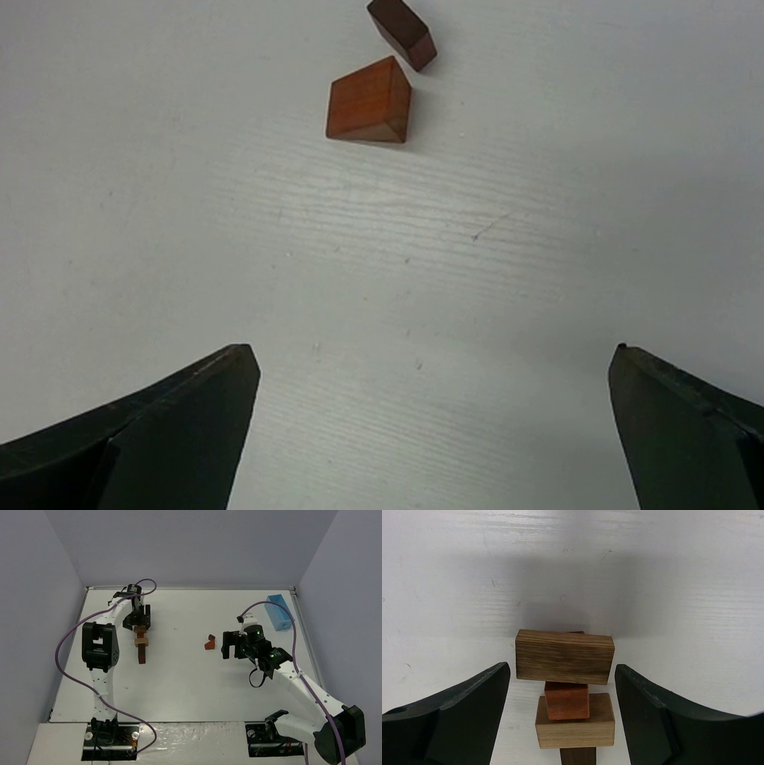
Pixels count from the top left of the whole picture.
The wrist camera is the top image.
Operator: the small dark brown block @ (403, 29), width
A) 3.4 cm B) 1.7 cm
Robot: B) 1.7 cm
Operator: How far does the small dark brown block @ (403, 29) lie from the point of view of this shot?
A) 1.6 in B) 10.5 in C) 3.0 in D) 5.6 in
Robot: B) 10.5 in
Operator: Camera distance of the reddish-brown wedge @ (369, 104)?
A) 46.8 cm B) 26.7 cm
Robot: B) 26.7 cm
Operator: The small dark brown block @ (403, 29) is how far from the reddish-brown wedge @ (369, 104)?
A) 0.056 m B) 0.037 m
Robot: B) 0.037 m
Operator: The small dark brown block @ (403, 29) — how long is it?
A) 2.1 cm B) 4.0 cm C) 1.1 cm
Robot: B) 4.0 cm
